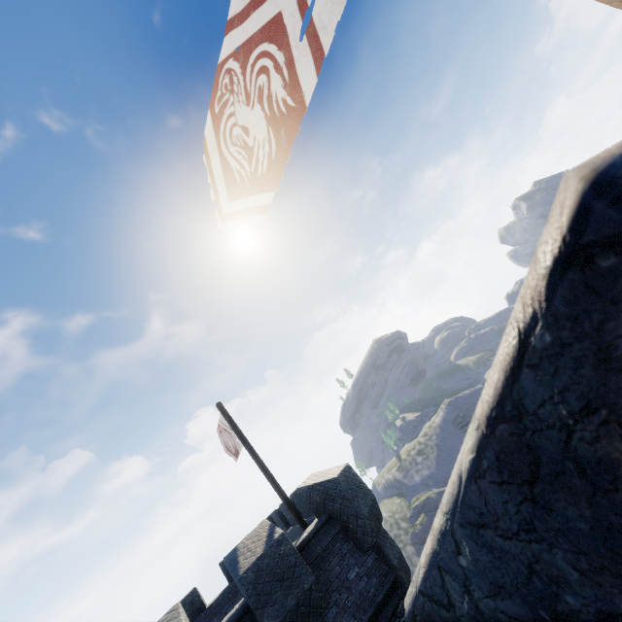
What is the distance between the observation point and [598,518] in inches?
14.7

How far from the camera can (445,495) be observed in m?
0.63

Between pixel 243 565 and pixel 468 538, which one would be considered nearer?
pixel 468 538

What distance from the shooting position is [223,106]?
3.45 m

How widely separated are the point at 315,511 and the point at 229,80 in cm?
976

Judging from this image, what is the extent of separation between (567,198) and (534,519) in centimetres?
44

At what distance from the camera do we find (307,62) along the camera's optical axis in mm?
2650

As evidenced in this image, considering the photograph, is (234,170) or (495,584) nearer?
(495,584)

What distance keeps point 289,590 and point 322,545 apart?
1.30m

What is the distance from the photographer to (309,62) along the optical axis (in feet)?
8.66

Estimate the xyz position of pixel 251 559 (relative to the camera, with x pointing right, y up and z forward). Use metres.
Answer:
(-1.40, -5.80, 7.27)

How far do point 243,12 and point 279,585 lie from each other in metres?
9.84

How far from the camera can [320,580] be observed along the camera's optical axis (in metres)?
7.59

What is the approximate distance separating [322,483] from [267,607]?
2857 millimetres

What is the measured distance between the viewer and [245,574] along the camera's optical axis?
273 inches

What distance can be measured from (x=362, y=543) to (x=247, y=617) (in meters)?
3.13

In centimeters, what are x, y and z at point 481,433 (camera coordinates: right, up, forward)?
(26, -19, 47)

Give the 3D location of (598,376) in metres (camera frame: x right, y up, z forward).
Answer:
(0.29, -0.07, 0.31)

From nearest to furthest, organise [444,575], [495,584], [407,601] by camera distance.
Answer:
[495,584] < [444,575] < [407,601]

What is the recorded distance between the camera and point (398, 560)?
8.34m

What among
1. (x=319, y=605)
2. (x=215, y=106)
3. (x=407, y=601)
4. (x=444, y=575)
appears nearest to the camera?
(x=444, y=575)

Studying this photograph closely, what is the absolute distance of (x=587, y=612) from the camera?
440 mm

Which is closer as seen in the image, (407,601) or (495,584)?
(495,584)
